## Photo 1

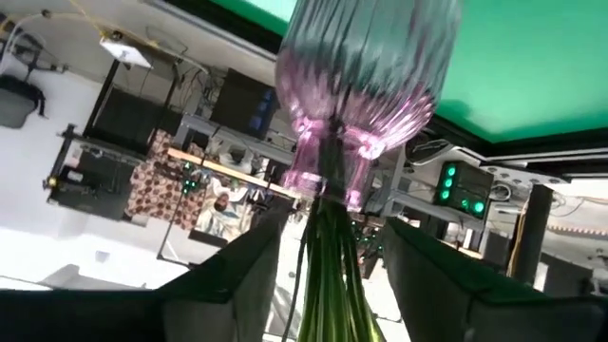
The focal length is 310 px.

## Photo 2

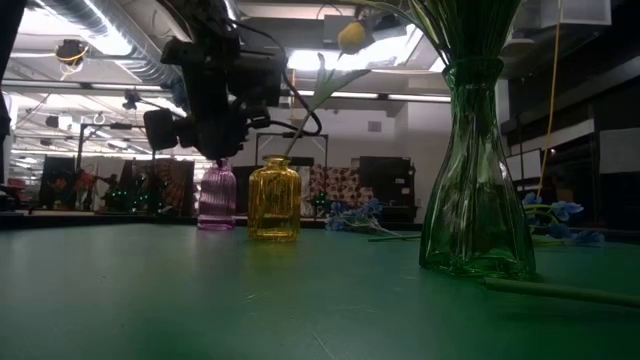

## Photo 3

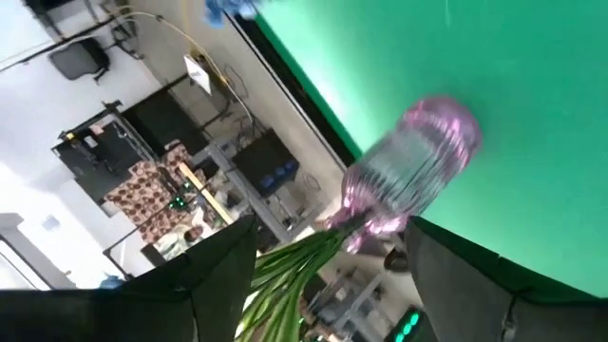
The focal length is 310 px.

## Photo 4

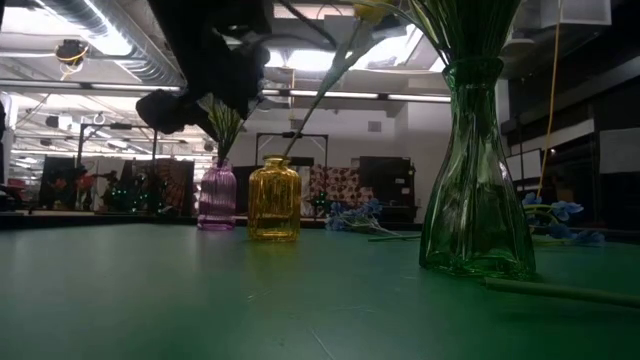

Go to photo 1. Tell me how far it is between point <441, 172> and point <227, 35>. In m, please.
3.36
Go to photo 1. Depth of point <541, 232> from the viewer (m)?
2.27
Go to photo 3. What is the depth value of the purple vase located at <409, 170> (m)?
0.21
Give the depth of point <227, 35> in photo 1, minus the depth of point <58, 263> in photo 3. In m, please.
-3.14
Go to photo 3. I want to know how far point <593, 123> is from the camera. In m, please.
0.18
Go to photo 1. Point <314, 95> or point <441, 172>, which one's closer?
point <314, 95>
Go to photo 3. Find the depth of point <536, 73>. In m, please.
0.18
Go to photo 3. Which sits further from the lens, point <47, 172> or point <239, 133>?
point <47, 172>
